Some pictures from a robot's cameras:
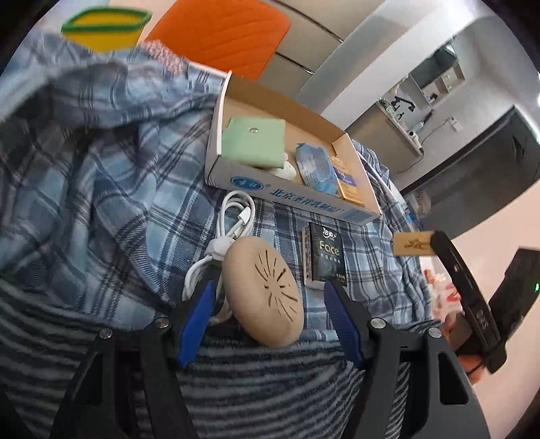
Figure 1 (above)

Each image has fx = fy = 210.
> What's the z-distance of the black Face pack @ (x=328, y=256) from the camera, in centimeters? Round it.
19 cm.
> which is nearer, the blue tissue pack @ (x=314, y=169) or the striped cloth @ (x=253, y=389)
The striped cloth.
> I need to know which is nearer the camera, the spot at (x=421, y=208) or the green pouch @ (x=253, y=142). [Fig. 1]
The green pouch @ (x=253, y=142).
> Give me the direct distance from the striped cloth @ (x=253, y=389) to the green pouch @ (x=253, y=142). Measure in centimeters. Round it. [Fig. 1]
21 cm.
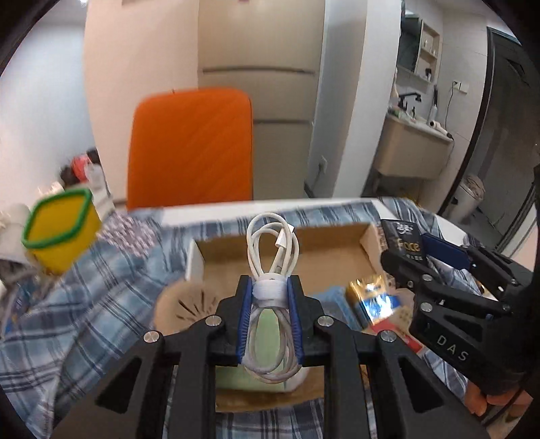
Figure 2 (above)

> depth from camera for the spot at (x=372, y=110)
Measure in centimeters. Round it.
92 cm.
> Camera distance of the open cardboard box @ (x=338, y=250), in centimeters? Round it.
28 cm.
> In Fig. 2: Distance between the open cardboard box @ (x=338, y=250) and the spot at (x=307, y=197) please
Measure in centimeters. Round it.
144 cm.
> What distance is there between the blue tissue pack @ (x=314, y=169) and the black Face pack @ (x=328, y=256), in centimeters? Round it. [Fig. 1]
12 cm.
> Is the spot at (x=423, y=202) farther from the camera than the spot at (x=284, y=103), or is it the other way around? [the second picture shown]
The spot at (x=423, y=202).
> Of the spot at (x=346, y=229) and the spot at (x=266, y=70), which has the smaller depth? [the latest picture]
The spot at (x=346, y=229).
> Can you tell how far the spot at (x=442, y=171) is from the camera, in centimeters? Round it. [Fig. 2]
134 cm.
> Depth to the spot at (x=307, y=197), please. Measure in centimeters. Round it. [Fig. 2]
168 cm.
